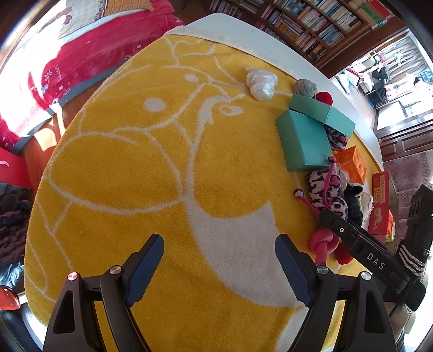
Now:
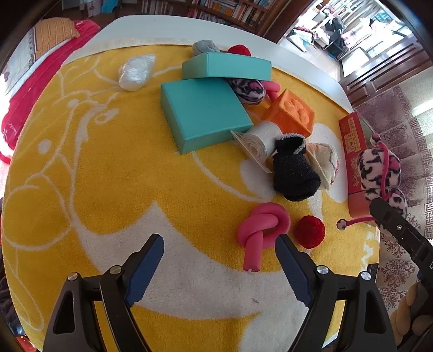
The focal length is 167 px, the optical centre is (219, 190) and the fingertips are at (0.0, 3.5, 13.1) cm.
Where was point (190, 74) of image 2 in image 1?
[305, 110]
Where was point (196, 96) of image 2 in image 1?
[309, 132]
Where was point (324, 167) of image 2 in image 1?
[363, 209]
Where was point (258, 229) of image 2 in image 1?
[324, 240]
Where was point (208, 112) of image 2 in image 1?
[315, 148]
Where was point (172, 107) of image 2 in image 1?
[297, 134]
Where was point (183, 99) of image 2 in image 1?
[303, 131]
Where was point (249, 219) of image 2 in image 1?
[321, 231]
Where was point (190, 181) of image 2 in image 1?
[291, 193]
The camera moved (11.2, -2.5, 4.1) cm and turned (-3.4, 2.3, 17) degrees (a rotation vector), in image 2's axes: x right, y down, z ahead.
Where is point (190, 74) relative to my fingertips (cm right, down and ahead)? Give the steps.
Same point in image 1: (305, 110)
Lens distortion: too large to triangulate
Estimated depth ≈ 16.4 cm
Right of the camera ≈ -3.5 cm
Down from the camera ≈ -14.1 cm
From the fingertips = (right, down, depth) − fingertips = (-3.5, -14.1, 16.4) − (0.0, 3.5, 13.1) = (-3.5, -17.6, 3.3) cm
Between the fingers? no
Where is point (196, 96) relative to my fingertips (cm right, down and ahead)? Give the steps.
Same point in image 1: (309, 132)
Lens distortion: too large to triangulate
Estimated depth ≈ 15.7 cm
Right of the camera ≈ -2.5 cm
Down from the camera ≈ -10.0 cm
From the fingertips = (right, down, depth) − fingertips = (-2.5, -10.0, 15.7) − (0.0, 3.5, 13.1) = (-2.5, -13.5, 2.6) cm
Between the fingers? no
